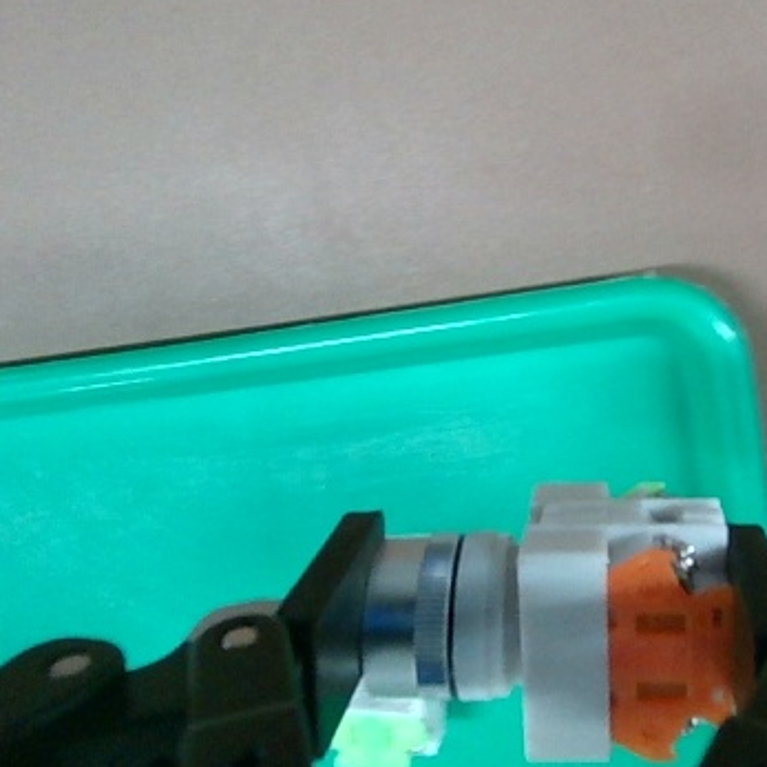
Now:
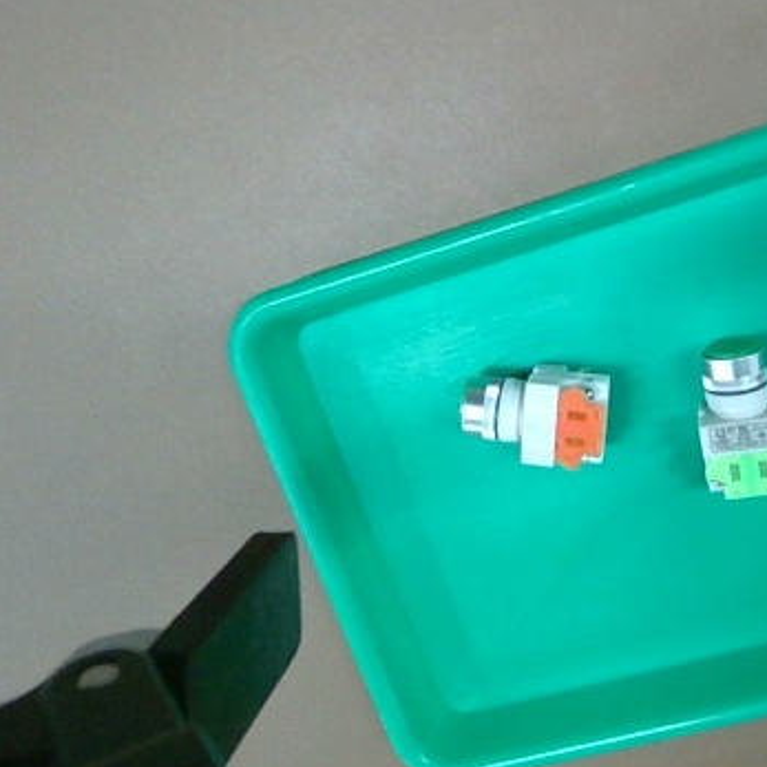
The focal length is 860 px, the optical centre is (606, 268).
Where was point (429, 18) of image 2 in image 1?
[82, 92]
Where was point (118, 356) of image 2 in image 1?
out of view
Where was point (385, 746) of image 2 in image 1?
out of view
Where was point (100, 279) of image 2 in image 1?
out of view
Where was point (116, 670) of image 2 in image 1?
on the gripper
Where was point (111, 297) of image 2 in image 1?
out of view
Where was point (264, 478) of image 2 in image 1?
out of view
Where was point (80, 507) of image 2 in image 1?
out of view
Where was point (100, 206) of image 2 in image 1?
out of view
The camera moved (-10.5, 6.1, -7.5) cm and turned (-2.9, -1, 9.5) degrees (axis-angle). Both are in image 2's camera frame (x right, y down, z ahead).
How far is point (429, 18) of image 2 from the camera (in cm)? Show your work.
Match in image 1: (82, 92)
Lens distortion: small
Corrected for the turn = (82, 92) rotated by (2.9, 1, -9.5) degrees = (72, 137)
Disparity in x = 72 - 429 = -357 px
Pixels from centre = 72 - 606 = -534 px
Depth = (focal length * move right - pixels from centre * move ahead) / disparity = (860 * (-10.5) - (-534) * (-7.5)) / (-357) = (-9030 - 4005) / (-357) = -13035 / (-357) = 36.5 cm
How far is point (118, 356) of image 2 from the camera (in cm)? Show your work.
Match in image 1: out of view, so can't triangulate
Depth by eye: about 40.2 cm
